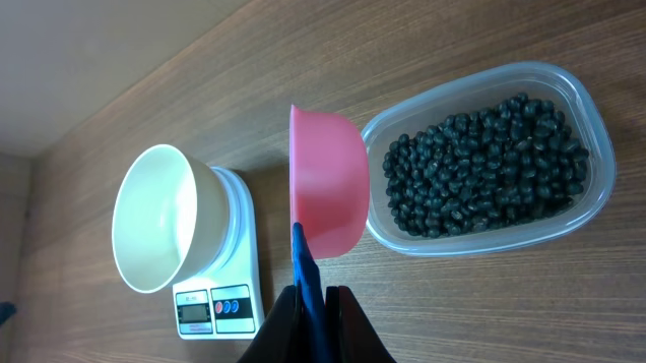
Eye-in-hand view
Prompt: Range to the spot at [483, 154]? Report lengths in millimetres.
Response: I'd estimate 236 millimetres.

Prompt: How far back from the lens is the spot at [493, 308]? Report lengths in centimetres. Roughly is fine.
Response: Around 27 centimetres.

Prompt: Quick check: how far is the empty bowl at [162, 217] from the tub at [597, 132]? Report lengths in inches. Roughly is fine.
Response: Somewhere around 18 inches.

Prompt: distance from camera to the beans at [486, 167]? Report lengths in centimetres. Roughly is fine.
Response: About 24 centimetres from the camera.

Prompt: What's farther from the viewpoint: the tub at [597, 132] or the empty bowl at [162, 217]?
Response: The empty bowl is more distant.

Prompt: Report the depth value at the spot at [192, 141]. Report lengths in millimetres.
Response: Maybe 524 millimetres.

